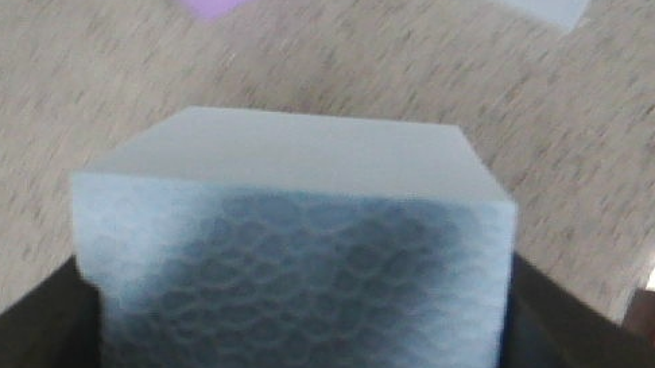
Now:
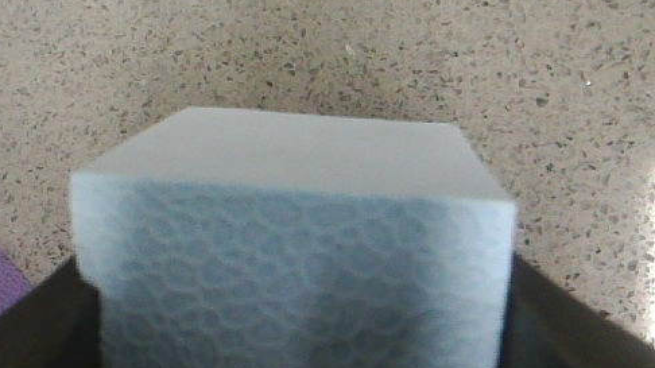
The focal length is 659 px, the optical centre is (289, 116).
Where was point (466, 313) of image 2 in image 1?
moved
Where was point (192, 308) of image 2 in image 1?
moved
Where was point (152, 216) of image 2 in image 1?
moved
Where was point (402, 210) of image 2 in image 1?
moved
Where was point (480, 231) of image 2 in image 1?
moved
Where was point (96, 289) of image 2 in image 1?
on the gripper
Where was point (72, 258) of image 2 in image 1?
on the gripper
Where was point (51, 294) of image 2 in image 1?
on the gripper
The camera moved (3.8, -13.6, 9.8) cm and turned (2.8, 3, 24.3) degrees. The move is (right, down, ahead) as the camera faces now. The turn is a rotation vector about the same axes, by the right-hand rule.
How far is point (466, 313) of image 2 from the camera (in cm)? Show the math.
In image 1: it moved, so can't triangulate
Depth by eye ≈ 8.6 cm
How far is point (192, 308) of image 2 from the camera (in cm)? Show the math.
In image 1: it moved, so can't triangulate
Depth by eye ≈ 8.9 cm
